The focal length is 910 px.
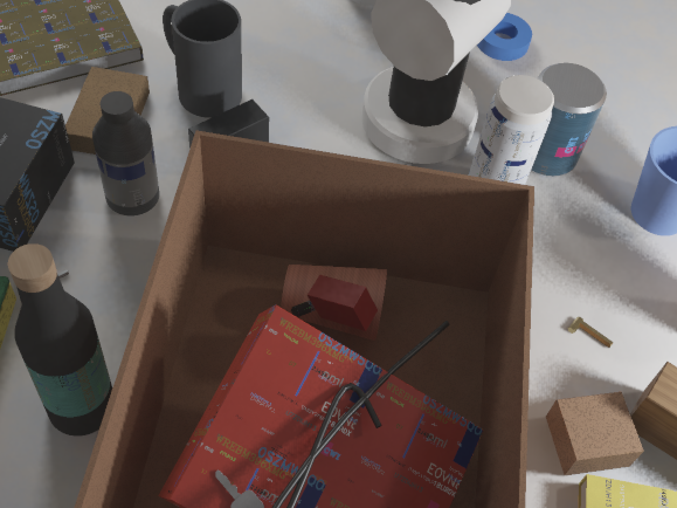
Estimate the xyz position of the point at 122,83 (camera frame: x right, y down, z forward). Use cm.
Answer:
(-24.1, -19.0, 101.5)

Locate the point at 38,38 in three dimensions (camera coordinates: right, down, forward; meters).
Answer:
(-0.348, -0.250, 1.054)

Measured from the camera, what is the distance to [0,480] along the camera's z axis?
2.550 ft

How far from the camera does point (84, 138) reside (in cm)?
96.9

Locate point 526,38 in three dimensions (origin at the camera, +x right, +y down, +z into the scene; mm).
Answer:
(234, -268, 1125)

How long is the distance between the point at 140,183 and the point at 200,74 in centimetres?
14.8

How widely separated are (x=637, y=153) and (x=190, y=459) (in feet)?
2.16

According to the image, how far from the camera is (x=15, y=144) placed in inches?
34.99

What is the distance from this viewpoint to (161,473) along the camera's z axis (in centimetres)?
78.9

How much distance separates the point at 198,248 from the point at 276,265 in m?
0.09

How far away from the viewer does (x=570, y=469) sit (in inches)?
31.75

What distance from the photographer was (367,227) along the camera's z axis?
2.837 ft

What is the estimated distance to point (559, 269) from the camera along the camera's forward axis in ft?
3.12

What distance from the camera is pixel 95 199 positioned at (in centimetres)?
95.5

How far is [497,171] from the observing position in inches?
36.58

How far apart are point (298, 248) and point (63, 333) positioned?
0.29 m
